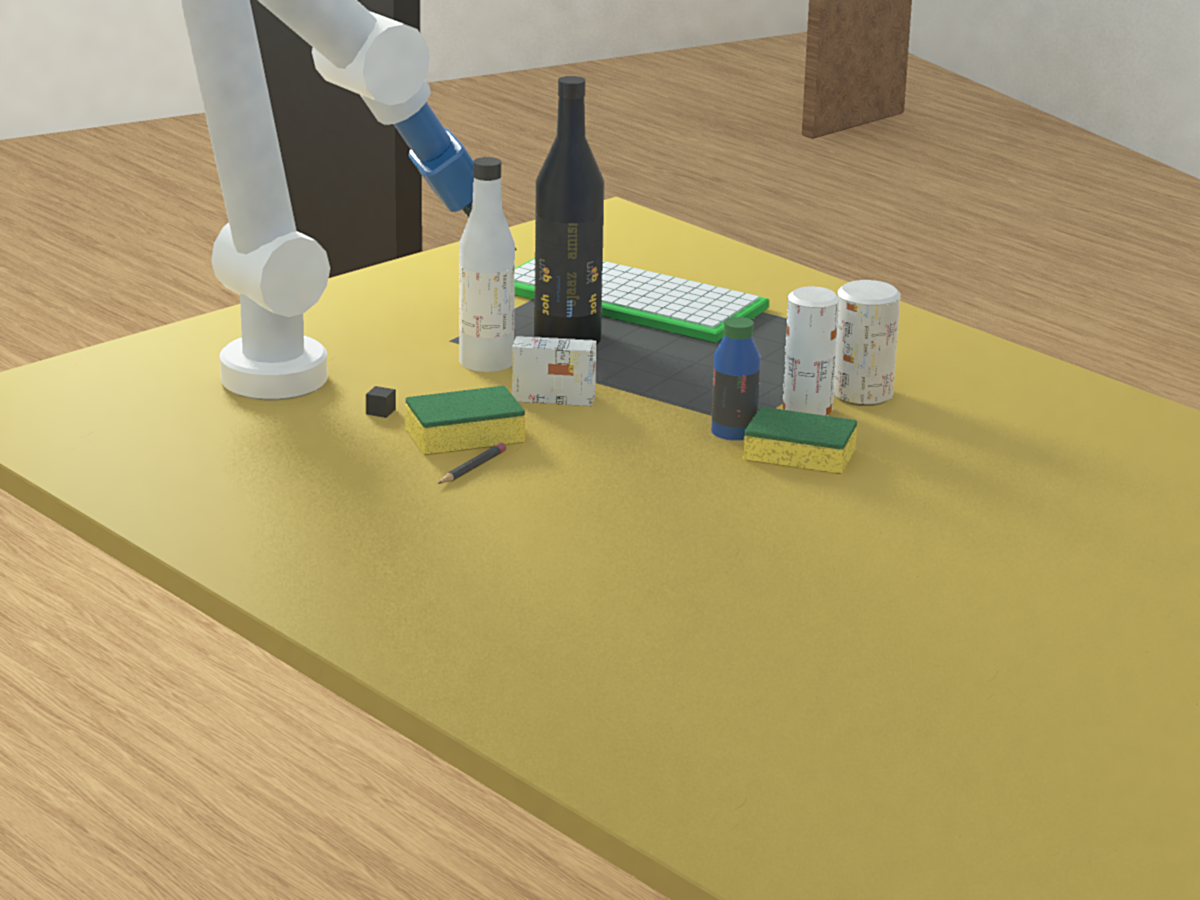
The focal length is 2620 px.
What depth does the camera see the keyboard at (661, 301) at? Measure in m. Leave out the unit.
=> 3.03
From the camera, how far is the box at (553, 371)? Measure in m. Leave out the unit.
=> 2.78
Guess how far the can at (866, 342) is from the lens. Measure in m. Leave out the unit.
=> 2.77
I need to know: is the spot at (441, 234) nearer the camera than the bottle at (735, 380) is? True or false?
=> false
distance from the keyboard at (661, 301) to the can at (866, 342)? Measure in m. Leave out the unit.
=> 0.34
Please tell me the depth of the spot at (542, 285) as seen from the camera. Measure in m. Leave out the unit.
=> 2.91
